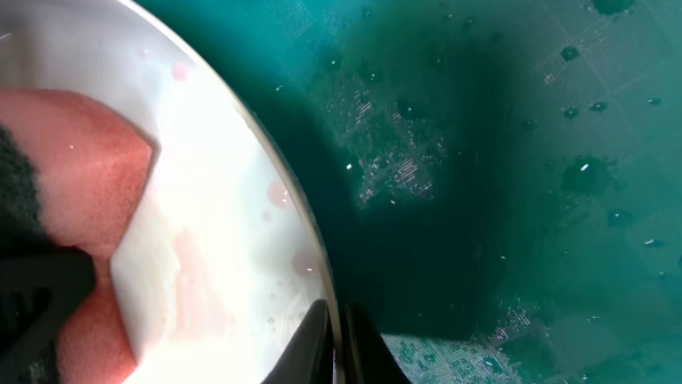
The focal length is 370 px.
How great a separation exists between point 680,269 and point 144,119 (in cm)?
12.8

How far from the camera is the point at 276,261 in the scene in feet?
0.313

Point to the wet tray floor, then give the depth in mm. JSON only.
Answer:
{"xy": [488, 153], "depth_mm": 80}

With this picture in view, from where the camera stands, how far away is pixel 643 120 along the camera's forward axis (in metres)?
0.071

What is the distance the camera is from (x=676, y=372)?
0.079 m

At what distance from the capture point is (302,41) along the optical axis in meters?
0.085

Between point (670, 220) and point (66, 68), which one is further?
point (66, 68)

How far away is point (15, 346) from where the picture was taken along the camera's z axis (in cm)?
9.0

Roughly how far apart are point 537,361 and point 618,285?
25mm

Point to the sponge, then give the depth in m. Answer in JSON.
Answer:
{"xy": [83, 164], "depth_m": 0.093}

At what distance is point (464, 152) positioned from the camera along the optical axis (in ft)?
0.266

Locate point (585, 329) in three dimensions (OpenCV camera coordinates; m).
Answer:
(0.054, 0.031, 0.083)

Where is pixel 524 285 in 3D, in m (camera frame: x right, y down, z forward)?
(0.041, 0.021, 0.084)

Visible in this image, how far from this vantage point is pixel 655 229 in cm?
7.4

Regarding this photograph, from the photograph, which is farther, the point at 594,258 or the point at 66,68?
the point at 66,68

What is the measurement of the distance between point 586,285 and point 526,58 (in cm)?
5.0

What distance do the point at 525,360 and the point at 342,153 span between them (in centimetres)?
6.6

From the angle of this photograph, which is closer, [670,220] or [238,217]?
[670,220]

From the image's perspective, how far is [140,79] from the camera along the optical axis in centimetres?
9.5
